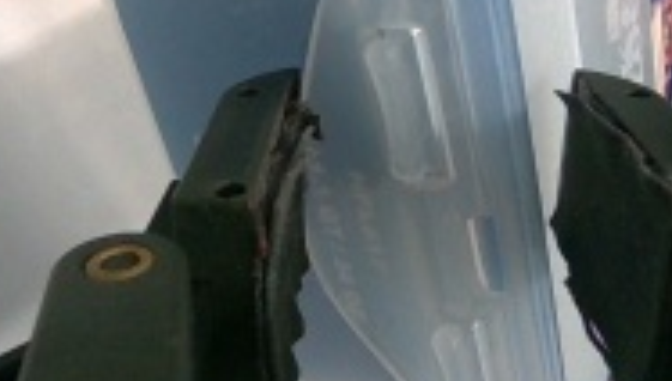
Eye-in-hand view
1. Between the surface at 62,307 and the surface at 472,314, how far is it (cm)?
roughly 5.5 centimetres
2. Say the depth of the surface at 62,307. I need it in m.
roughly 0.064 metres
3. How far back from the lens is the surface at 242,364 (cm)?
roughly 8.1 centimetres
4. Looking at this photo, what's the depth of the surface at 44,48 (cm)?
roughly 14.9 centimetres
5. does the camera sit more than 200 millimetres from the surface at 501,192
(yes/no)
no
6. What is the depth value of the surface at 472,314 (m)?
roughly 0.102 metres
